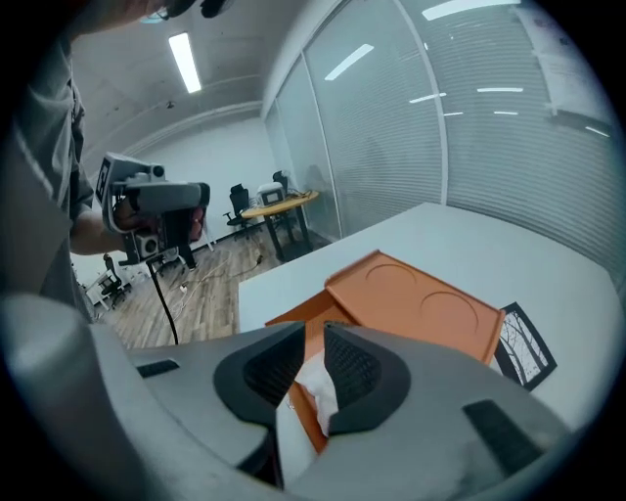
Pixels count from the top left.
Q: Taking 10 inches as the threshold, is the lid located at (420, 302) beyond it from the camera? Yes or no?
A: No
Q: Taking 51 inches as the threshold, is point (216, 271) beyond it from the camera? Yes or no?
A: Yes
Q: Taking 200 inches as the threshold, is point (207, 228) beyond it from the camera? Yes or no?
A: No
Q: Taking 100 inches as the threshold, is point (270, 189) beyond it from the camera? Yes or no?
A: No
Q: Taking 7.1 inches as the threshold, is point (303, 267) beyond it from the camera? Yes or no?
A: Yes
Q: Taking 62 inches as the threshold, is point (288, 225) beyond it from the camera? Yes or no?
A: Yes
